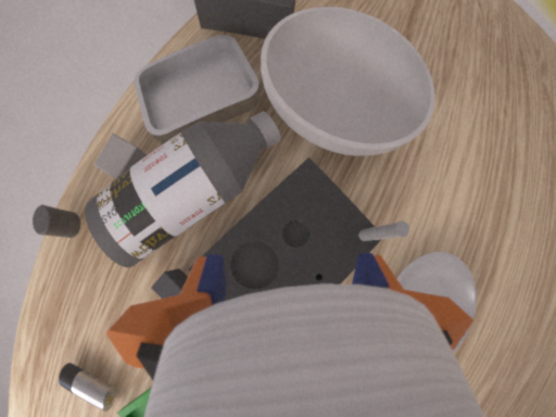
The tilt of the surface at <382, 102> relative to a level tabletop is 32°.
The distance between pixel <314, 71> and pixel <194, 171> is 18.5 centimeters.
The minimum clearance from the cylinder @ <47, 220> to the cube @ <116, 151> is 6.0 centimeters.
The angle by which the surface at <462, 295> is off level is 40°.
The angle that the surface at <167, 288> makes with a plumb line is 90°.
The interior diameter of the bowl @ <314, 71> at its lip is 15.9 centimeters.
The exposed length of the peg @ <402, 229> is 6.4 centimeters.
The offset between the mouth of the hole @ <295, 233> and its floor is 0.4 centimeters.
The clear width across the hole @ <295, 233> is 2.1 centimeters.
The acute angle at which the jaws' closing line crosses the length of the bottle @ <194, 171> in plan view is 34°.
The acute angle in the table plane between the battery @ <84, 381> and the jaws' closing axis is 15°.
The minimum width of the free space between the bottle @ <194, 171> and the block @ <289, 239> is 1.6 centimeters.
